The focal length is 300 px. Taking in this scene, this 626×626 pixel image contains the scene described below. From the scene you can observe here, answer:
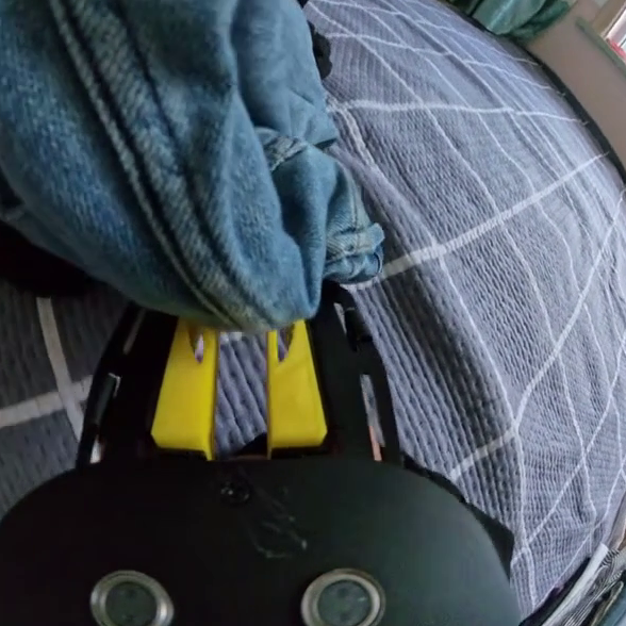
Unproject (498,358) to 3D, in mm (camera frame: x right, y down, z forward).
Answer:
(197, 53, 290)

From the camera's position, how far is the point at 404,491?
5.4 centimetres

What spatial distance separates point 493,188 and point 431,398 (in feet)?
1.01

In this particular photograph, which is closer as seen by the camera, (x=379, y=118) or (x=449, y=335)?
(x=449, y=335)

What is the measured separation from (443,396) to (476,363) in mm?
46

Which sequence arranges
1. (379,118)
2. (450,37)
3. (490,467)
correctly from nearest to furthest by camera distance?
1. (490,467)
2. (379,118)
3. (450,37)

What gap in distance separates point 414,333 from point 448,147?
276mm

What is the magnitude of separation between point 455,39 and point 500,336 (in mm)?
884

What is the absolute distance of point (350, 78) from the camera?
0.32m

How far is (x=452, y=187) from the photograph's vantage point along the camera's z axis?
33.0 cm

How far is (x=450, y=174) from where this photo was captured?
0.34m

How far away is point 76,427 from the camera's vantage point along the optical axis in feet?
0.47

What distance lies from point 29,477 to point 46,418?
0.150ft

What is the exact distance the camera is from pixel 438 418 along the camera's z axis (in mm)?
246

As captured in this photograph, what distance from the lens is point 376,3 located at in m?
0.50

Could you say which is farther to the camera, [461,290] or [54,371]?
[461,290]

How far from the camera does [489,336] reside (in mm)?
291

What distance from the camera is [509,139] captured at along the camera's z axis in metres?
0.45

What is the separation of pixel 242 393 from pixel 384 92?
0.41 meters

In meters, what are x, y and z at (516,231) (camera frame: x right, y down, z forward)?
(0.290, -0.098, 0.362)

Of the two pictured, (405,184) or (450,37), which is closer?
(405,184)

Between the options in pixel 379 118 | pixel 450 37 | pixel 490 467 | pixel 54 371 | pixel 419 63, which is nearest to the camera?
pixel 54 371

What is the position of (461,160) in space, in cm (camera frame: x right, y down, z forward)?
(21.4, -19.7, 35.4)
